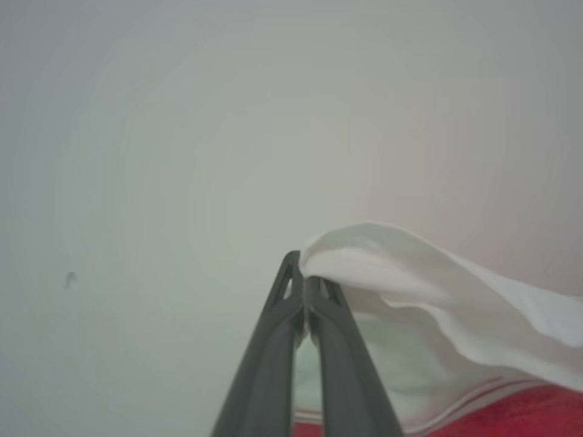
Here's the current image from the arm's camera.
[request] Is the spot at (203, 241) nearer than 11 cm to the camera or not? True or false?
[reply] False
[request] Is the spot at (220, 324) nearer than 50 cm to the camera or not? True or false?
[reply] True
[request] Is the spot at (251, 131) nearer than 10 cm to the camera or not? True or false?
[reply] False
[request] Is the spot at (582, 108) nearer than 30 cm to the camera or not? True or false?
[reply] True
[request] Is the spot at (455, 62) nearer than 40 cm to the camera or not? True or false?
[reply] True
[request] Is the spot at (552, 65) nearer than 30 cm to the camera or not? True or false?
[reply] True
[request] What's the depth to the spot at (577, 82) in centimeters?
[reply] Around 18.1 cm
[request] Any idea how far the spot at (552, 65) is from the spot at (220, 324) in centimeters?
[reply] Around 29.9 cm
